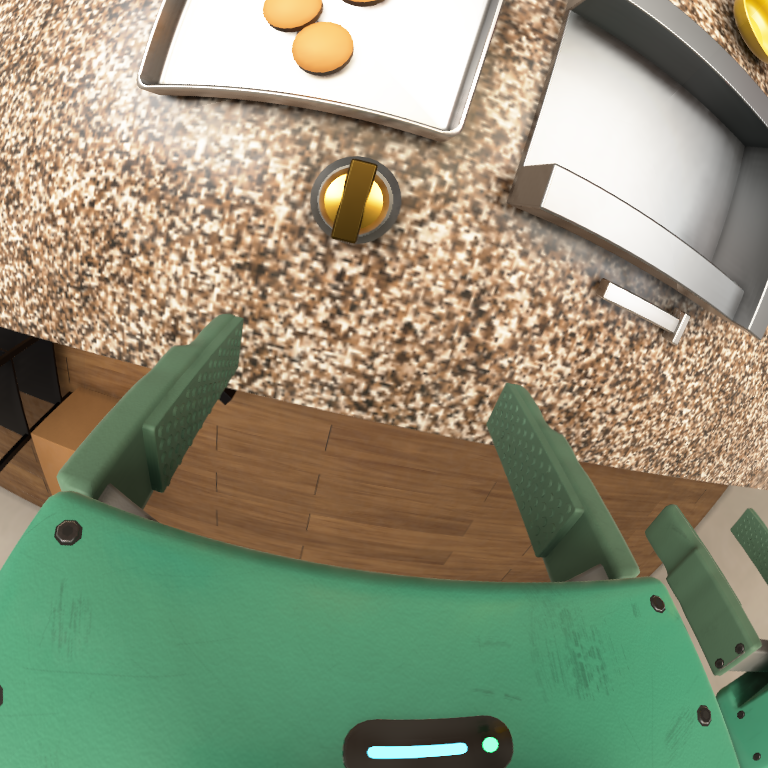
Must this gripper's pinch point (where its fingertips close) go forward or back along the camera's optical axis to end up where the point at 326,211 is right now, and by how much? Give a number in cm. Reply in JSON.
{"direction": "forward", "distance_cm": 5.8}

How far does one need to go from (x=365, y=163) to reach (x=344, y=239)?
1.84 inches

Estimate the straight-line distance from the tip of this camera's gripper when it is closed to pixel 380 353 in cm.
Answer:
14.8

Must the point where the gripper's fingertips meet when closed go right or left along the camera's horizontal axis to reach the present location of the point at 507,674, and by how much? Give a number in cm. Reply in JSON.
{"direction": "right", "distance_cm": 1.9}

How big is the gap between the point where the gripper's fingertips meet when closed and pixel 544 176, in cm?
15.6

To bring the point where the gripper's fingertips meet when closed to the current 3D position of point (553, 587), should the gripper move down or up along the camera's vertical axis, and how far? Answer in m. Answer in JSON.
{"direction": "down", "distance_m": 0.036}

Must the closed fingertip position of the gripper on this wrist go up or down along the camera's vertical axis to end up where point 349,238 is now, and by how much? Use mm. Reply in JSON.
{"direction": "up", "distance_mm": 81}

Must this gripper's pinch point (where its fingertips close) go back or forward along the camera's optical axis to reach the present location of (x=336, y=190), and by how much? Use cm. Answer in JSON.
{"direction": "forward", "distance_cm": 5.1}

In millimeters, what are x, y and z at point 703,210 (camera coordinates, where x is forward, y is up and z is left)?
(223, 150, -276)

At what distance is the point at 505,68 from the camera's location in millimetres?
189

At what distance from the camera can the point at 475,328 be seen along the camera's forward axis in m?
0.285

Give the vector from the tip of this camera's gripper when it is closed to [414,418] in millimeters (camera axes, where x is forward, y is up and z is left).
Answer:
(177, -33, -30)

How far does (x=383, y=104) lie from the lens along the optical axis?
20.1cm

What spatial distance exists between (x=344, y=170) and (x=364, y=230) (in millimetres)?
39

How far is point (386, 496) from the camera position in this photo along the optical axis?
1.605m

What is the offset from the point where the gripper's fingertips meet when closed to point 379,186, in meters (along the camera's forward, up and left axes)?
(0.052, 0.110, -0.001)

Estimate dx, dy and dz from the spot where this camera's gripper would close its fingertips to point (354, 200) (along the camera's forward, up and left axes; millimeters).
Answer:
(54, 101, 13)

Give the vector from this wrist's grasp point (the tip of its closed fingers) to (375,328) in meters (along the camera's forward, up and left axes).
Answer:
(0.137, 0.038, 0.002)

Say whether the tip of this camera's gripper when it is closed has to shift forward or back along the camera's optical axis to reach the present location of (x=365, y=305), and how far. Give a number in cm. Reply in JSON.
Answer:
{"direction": "forward", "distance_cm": 12.8}

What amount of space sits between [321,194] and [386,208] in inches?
1.55
